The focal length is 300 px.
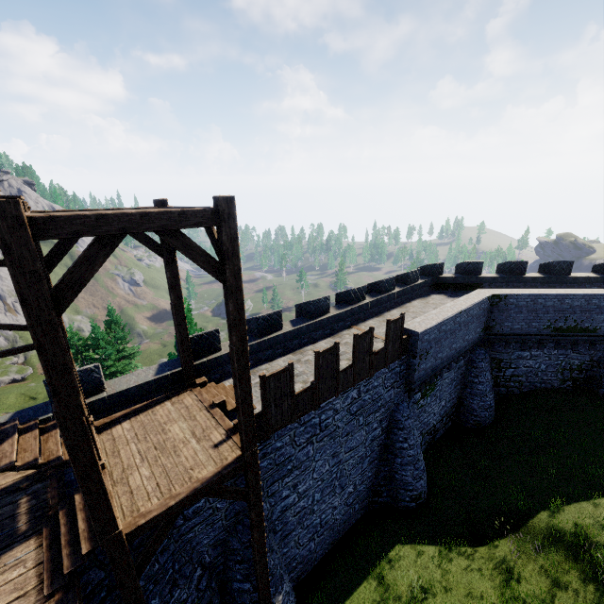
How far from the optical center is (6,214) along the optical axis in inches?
145

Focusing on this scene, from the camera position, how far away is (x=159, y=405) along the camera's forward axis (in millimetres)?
9398

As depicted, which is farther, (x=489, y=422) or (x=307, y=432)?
(x=489, y=422)

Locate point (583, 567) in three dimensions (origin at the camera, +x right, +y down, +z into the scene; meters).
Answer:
(10.28, 9.70, 11.02)

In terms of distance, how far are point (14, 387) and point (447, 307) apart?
71260 millimetres

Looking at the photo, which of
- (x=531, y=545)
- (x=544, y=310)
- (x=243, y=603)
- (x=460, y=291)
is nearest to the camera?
(x=243, y=603)

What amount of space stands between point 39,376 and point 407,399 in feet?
239

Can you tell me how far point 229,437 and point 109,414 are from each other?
4377 mm

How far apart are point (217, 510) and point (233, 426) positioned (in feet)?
8.63

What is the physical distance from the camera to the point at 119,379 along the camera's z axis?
10.1 m

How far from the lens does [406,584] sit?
11094 millimetres

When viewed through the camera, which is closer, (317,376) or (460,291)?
(317,376)

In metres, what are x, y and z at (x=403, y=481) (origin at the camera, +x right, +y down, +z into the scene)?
(4.85, 8.60, 14.45)

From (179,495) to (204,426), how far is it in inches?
84.7

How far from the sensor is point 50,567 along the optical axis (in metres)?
5.77

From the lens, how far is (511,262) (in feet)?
70.3

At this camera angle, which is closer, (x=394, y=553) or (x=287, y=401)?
(x=287, y=401)

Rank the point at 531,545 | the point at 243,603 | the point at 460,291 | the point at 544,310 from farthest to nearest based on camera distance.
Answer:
1. the point at 460,291
2. the point at 544,310
3. the point at 531,545
4. the point at 243,603

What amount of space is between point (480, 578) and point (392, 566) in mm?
3294

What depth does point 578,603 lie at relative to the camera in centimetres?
1026

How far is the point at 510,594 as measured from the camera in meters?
10.9

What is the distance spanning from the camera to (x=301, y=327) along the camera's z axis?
1402 centimetres

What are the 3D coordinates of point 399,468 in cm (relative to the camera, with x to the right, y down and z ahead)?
(466, 795, 1442)
